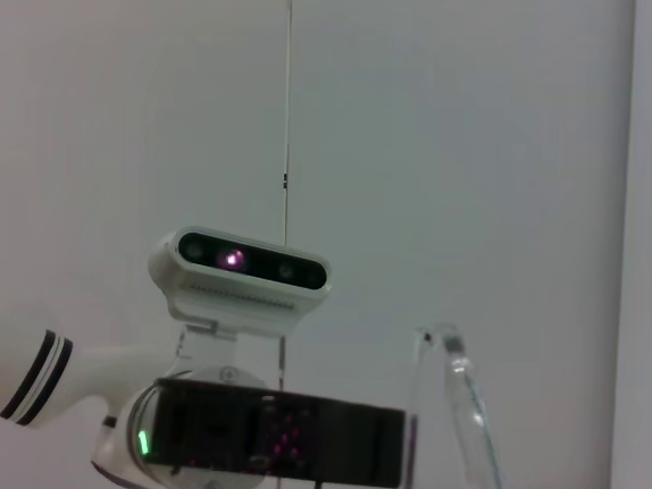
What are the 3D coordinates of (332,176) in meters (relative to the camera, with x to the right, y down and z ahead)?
(0.007, -0.076, 0.762)

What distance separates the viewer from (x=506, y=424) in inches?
31.61

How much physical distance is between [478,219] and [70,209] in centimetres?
44.7

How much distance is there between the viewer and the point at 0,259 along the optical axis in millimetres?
745

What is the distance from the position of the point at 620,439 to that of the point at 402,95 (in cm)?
43.8

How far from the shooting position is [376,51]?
2.428ft

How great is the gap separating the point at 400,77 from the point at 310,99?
0.100 m

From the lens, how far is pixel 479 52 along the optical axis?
0.740 m

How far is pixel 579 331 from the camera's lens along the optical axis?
0.784 metres

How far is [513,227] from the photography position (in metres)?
0.771

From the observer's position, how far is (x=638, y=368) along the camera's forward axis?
70.4 cm

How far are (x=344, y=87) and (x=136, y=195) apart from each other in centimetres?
25.5

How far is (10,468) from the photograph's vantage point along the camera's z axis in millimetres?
741

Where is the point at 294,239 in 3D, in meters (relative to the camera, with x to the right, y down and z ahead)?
(-0.035, -0.005, 0.771)

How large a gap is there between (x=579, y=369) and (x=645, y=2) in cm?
39.8

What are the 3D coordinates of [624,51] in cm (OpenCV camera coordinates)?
(31.9, -20.7, 74.1)

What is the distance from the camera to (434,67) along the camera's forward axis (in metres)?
0.744

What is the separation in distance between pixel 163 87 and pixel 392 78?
9.72 inches
